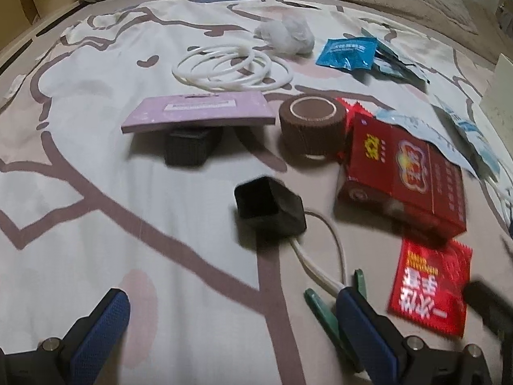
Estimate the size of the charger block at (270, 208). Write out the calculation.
True size ≈ 2.9 cm
Edge pixels: (264, 176), (275, 233)
Apparent size = √((275 − 264)² + (233 − 176)²) = 58 px
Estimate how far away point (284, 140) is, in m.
0.15
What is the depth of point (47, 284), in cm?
10.8
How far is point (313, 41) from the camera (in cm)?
20.9
